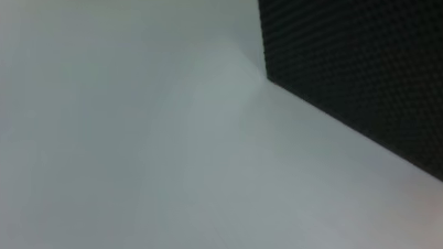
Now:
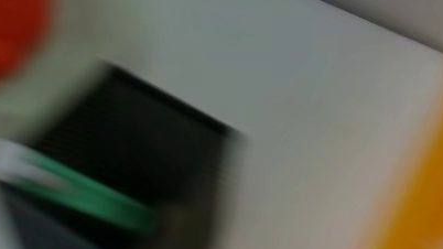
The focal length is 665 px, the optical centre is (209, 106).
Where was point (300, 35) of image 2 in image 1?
out of view
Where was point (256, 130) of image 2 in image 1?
out of view
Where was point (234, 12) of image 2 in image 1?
out of view
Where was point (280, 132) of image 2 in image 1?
out of view
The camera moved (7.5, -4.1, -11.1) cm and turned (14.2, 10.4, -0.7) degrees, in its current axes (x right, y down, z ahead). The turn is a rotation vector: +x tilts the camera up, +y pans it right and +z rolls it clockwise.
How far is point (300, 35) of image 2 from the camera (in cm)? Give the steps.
Same point in image 1: out of view, so can't triangulate
Estimated depth ~ 45.4 cm
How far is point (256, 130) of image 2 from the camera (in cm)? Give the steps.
Same point in image 1: out of view, so can't triangulate
Estimated depth ~ 40.5 cm
